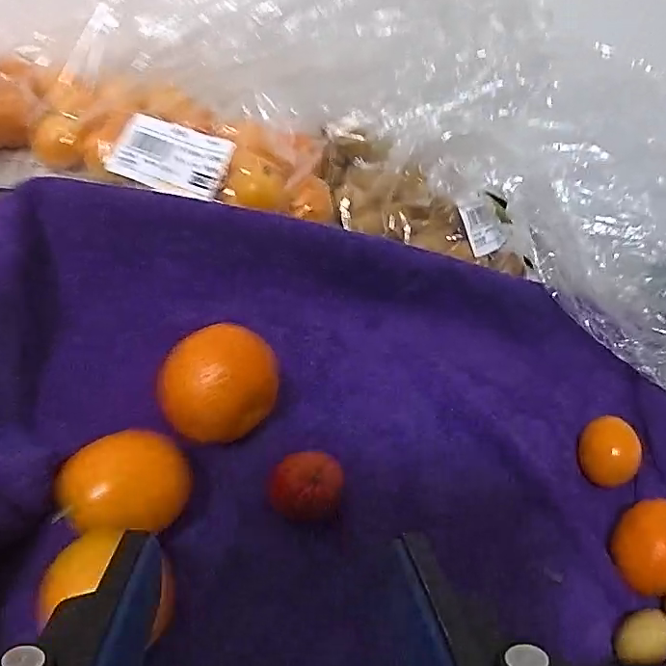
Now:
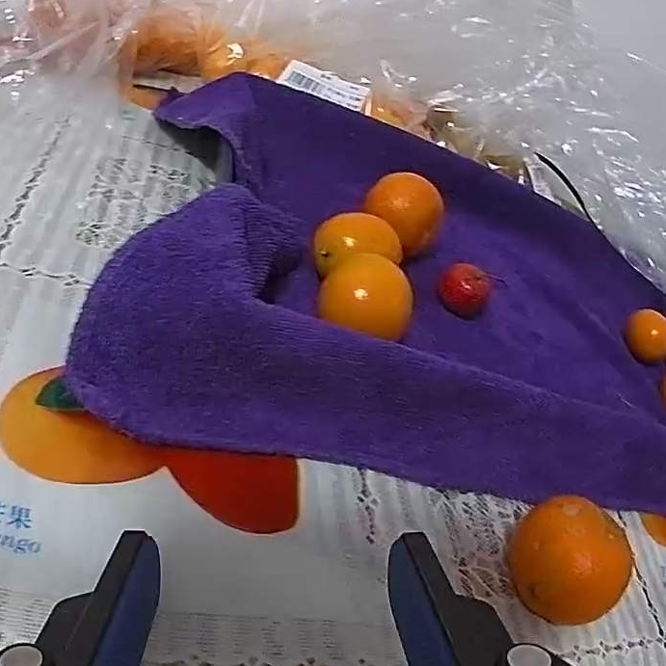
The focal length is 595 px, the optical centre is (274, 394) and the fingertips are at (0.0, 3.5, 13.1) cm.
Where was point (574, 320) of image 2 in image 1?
[500, 454]
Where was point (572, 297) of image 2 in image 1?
[498, 422]
